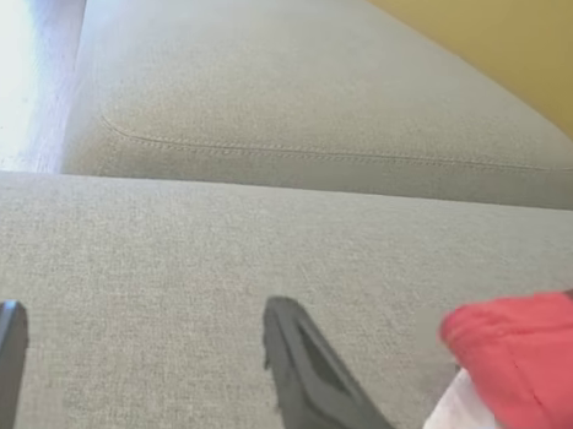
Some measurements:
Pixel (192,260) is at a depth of 31.8 centimeters.
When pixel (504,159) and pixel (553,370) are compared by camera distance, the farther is pixel (504,159).
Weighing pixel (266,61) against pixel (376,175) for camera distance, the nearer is pixel (376,175).
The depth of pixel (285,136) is 60.7 centimeters.
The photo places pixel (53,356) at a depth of 23.3 centimeters.
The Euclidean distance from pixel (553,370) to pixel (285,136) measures 40.8 centimeters.
